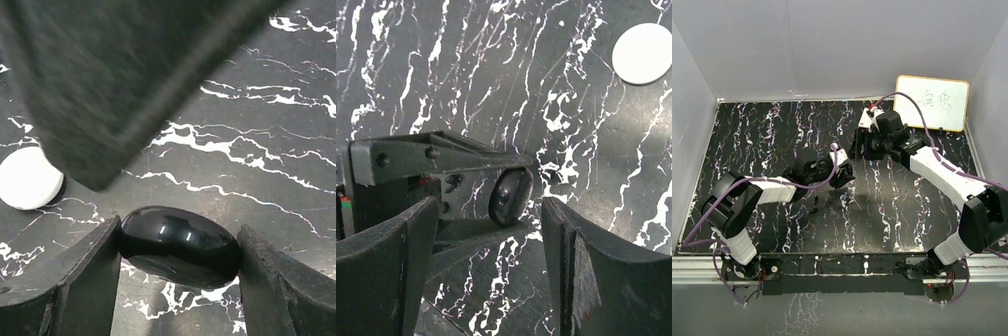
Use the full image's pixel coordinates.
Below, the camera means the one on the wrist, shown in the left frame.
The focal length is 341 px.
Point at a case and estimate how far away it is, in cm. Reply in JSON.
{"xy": [182, 240], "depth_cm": 11.1}
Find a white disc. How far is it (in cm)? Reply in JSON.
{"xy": [28, 177], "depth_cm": 25.1}
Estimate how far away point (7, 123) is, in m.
0.294
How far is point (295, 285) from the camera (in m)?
0.080
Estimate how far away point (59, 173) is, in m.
0.253
